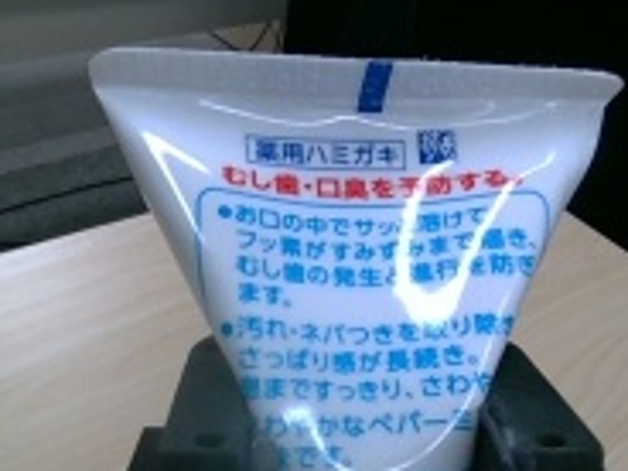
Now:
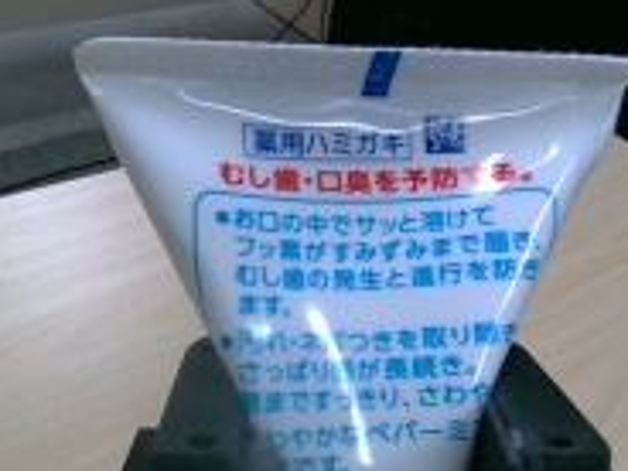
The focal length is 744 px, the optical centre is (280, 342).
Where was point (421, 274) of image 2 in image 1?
moved
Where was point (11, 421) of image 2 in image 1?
out of view
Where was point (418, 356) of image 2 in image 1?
moved
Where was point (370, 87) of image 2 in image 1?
moved
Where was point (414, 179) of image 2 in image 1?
moved
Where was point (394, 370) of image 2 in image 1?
moved
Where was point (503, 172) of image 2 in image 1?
moved
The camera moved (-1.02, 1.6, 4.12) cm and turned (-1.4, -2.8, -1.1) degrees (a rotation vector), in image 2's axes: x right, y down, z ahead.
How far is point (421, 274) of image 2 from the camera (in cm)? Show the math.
Same point in image 1: it moved, so can't triangulate
Depth ≈ 8.5 cm
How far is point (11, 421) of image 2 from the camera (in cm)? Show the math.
Same point in image 1: out of view, so can't triangulate
Depth ≈ 27.7 cm
